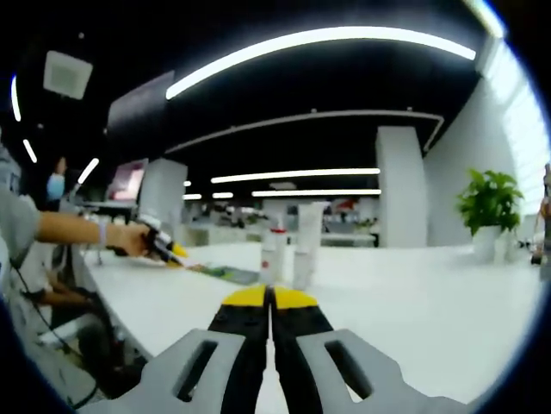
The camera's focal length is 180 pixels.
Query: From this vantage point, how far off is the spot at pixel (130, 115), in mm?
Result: 697 mm.
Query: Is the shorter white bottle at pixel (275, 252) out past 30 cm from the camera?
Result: Yes.
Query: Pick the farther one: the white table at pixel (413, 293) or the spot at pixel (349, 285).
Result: The spot at pixel (349, 285).
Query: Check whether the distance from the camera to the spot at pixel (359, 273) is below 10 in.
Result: No.
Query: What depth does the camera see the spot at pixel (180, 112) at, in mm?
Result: 2861 mm.
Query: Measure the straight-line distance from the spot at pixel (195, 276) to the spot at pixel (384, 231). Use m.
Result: 2.839 m.
